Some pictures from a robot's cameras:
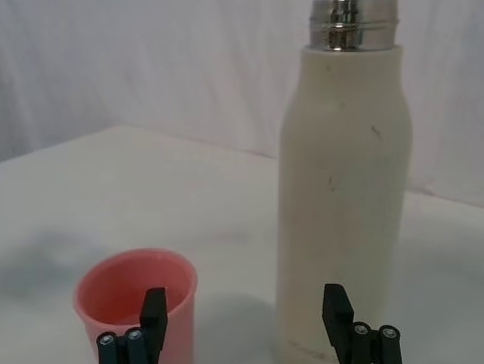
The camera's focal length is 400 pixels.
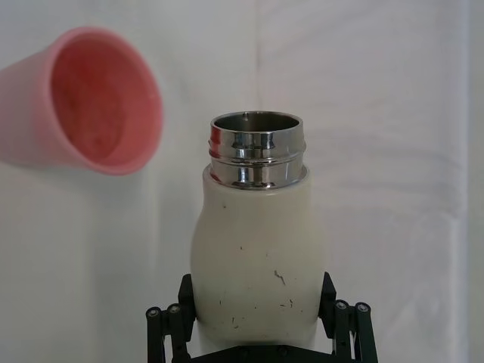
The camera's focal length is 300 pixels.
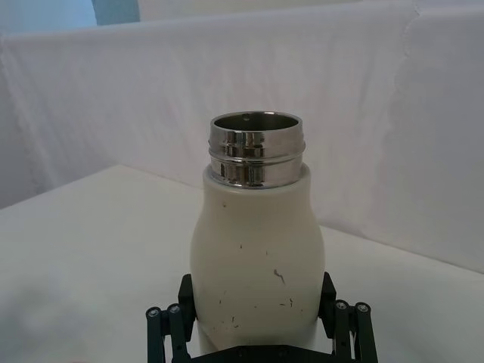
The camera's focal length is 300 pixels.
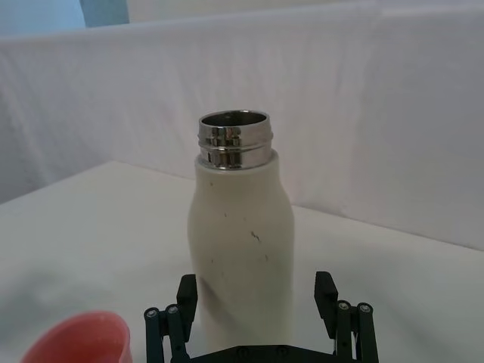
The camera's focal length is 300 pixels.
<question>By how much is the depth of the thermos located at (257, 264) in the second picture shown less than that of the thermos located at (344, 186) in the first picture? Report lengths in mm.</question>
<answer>46mm</answer>
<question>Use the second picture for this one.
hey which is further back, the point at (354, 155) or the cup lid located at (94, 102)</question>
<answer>the point at (354, 155)</answer>
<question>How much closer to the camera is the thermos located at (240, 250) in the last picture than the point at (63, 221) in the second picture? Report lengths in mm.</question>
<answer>52mm</answer>
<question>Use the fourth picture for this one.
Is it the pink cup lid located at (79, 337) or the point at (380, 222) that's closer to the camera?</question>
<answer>the pink cup lid located at (79, 337)</answer>
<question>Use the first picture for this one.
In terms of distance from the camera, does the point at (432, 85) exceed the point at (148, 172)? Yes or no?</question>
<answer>no</answer>
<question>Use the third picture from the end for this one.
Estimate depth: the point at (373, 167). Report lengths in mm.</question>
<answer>approx. 436mm</answer>
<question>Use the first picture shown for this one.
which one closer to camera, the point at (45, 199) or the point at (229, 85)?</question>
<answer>the point at (45, 199)</answer>
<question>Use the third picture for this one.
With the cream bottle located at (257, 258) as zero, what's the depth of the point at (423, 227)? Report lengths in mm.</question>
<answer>approx. 253mm</answer>
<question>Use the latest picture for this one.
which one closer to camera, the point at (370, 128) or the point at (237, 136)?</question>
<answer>the point at (237, 136)</answer>
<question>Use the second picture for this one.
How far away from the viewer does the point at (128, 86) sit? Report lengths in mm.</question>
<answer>approx. 167mm</answer>
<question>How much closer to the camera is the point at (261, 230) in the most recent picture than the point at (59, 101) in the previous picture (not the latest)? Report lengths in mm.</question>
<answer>608mm</answer>
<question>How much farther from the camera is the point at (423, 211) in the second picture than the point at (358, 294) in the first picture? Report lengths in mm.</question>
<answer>215mm</answer>
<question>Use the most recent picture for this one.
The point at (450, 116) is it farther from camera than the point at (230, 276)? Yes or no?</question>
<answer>yes</answer>
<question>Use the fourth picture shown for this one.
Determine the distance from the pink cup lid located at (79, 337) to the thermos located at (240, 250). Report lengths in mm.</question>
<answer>approx. 172mm</answer>
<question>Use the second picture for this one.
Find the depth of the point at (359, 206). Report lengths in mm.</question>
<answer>approx. 447mm</answer>
